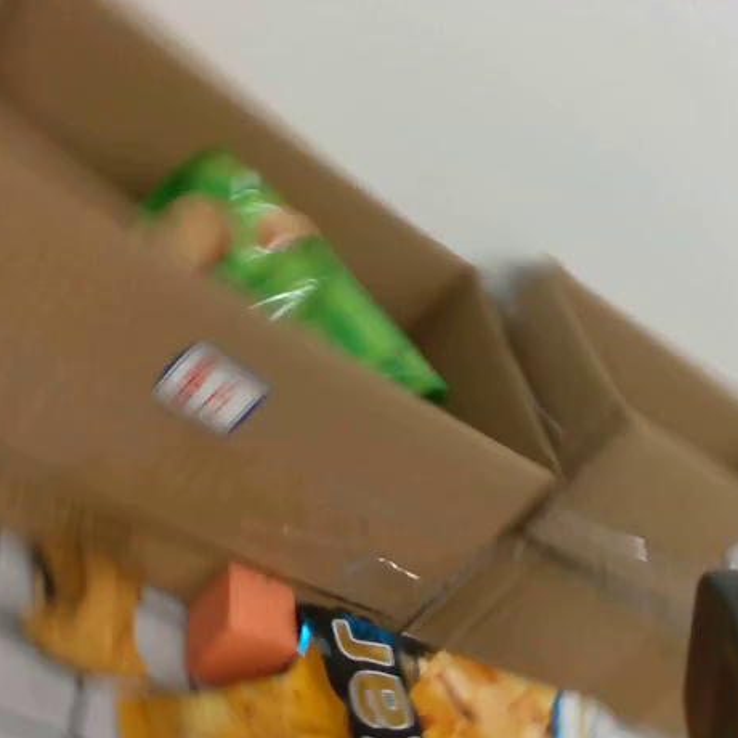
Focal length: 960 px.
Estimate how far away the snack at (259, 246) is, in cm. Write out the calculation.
True size ≈ 15.4 cm
Edge pixels: (163, 184), (413, 347)
Size in the image = √((413 - 163)² + (347 - 184)²) = 298 px
Depth = focal length × true size / size in the image = 960 × 15.4 / 298 = 49.6 cm
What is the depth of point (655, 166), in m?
0.591
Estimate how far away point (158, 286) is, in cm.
35.3
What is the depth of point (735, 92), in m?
0.571
